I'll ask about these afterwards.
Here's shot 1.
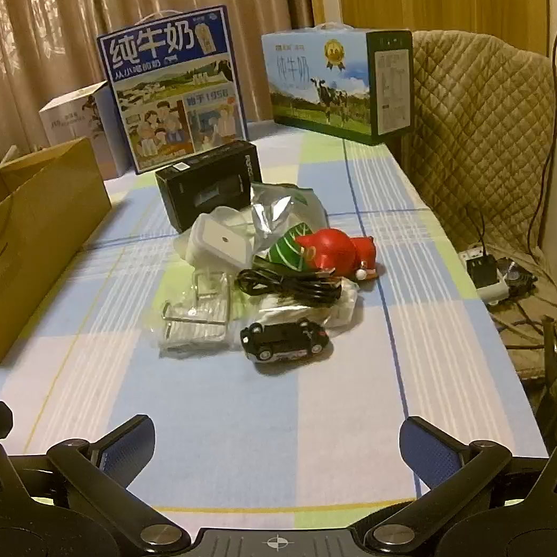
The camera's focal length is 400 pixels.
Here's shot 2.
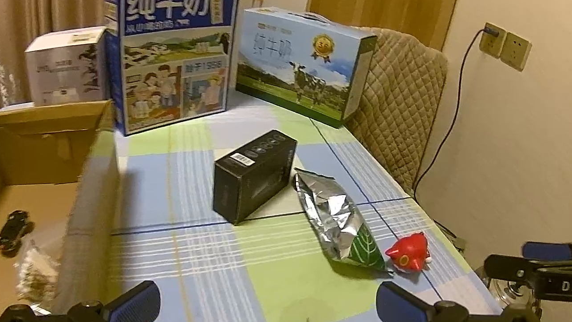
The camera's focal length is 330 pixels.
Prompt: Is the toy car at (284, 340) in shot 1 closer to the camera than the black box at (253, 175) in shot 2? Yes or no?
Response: yes

